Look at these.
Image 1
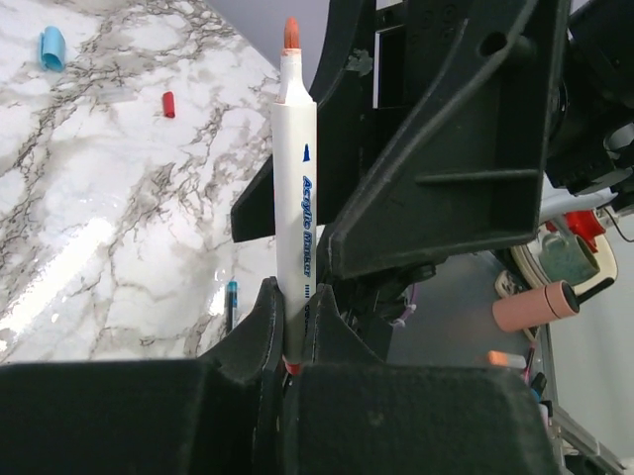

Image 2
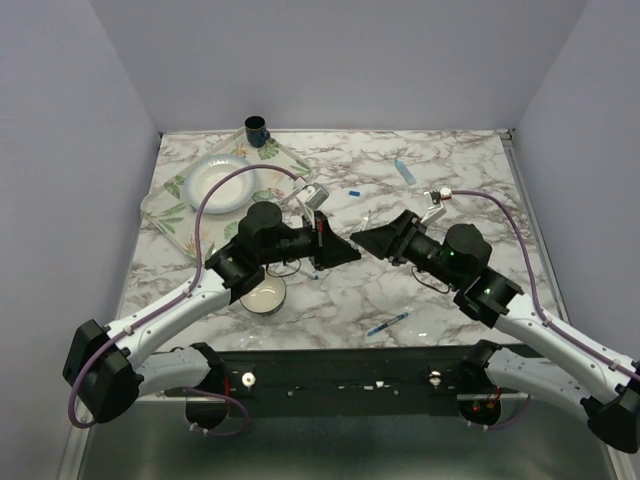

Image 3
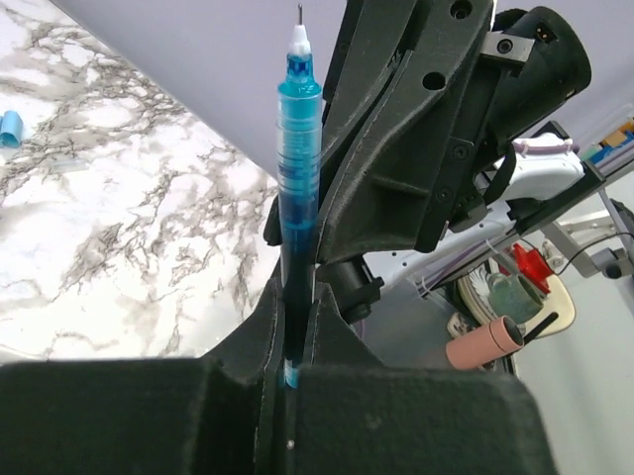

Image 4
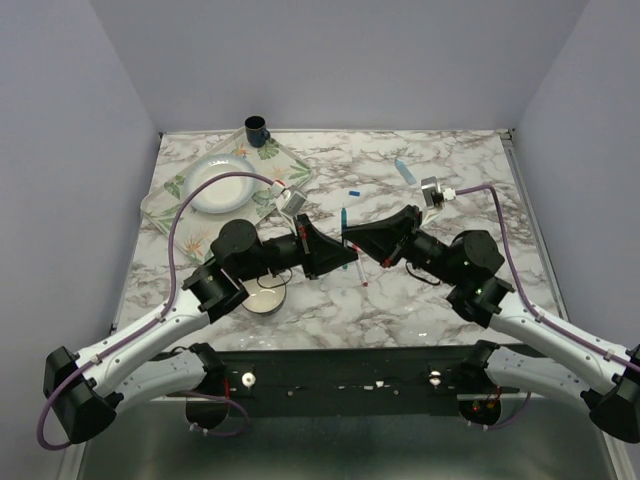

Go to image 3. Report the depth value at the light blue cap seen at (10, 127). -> It's about 0.436 m away.
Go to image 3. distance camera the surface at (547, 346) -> Roughly 2.343 m.
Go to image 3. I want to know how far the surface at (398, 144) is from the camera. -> 0.150 m or so.
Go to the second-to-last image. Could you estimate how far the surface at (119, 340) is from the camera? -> It's 0.403 m away.
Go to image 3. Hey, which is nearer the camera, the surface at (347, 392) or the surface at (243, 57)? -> The closer one is the surface at (347, 392).
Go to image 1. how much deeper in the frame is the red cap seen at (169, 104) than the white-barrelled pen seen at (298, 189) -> That's about 0.356 m.
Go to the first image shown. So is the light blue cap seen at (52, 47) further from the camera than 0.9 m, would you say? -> no
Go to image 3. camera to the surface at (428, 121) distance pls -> I'd say 0.152 m.
